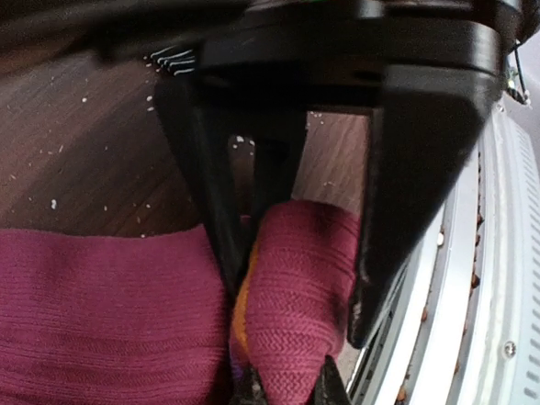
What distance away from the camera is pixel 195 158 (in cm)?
9.0

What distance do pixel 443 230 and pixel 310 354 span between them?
0.435 feet

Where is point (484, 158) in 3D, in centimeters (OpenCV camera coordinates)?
(18.2, -3.9, 21.7)

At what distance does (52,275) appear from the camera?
9.8 centimetres

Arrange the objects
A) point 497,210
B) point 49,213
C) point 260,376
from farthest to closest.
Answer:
point 497,210 → point 49,213 → point 260,376

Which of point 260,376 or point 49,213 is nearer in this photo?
point 260,376

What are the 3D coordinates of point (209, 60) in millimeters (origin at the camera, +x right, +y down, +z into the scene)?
(-15, -35, 70)

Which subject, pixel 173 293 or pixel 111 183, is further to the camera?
pixel 111 183

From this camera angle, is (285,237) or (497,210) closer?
(285,237)

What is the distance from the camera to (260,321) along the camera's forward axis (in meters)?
0.081

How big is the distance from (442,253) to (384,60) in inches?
5.69

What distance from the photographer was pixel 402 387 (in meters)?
0.114

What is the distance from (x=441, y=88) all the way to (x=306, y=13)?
0.030m

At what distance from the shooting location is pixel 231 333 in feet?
0.311

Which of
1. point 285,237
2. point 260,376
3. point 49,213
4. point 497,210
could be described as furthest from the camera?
point 497,210

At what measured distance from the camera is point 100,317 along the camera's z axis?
9.5cm

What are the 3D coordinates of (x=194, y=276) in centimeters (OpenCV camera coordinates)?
(-2.9, 2.8, 11.2)

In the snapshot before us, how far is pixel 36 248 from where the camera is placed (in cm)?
10.1

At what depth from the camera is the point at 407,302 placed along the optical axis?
0.136 m

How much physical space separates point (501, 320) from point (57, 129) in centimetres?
27.7

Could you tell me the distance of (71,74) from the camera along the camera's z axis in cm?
16.6

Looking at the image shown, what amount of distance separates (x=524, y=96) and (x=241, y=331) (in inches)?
19.81

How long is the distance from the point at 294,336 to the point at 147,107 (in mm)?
147
